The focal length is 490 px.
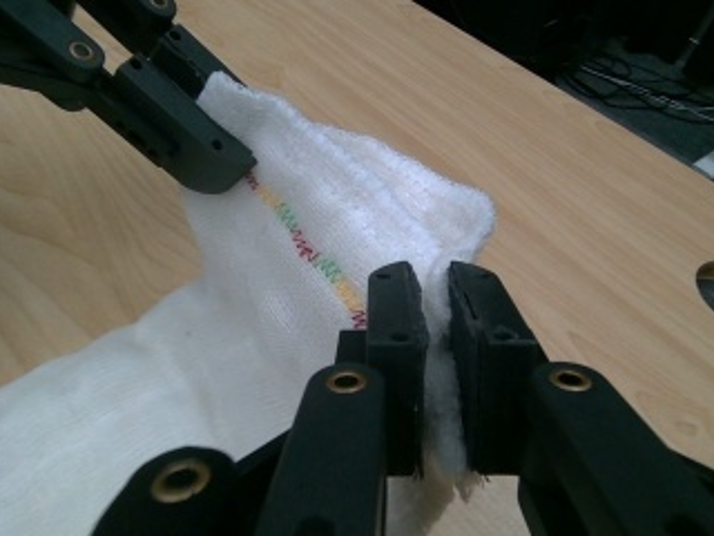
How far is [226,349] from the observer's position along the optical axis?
20.8 centimetres

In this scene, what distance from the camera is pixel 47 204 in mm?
258

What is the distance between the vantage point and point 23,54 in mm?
124

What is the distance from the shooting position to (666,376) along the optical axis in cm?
21.7

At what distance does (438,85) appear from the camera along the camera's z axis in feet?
1.172

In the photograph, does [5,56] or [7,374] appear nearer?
[5,56]

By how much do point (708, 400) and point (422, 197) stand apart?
0.185 meters

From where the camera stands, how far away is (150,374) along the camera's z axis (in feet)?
0.667

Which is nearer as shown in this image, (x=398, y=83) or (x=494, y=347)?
(x=494, y=347)

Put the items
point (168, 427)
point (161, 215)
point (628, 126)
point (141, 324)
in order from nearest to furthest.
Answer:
point (168, 427), point (141, 324), point (161, 215), point (628, 126)

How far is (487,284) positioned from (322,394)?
0.041 m

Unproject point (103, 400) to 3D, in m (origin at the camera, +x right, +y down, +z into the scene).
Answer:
(-0.098, 0.052, 0.196)

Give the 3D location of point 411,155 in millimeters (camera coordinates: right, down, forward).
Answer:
(35, -71, 304)

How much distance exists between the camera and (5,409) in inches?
7.54

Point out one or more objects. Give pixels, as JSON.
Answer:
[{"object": "towel", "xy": [255, 324]}]

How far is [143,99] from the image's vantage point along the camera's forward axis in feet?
0.426

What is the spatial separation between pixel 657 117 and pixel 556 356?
5.686ft

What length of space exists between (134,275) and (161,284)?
0.014m
